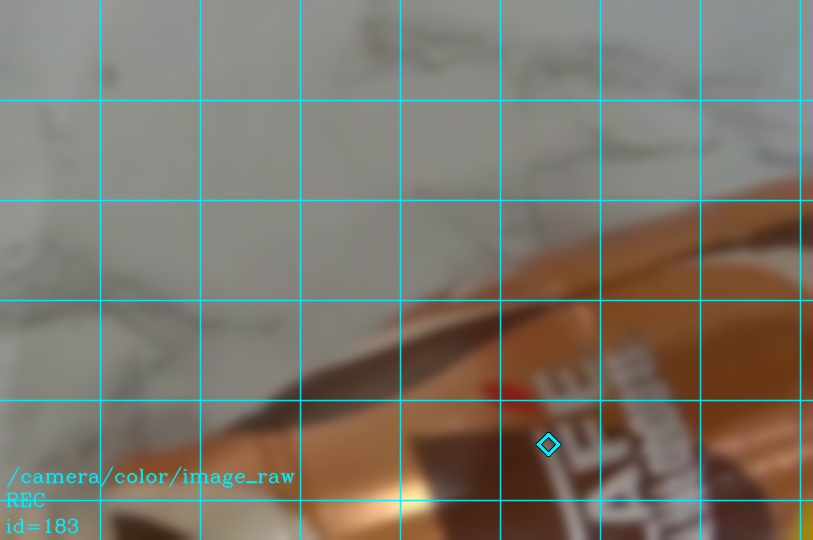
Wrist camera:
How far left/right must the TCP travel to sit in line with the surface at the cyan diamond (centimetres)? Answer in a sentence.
To line the gripper up with the surface at the cyan diamond, it needs to move 3.2cm to the right.
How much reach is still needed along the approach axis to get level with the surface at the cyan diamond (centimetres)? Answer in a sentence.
Looking down the gripper's axis, the fingertips are behind the surface at the cyan diamond by 3.2cm.
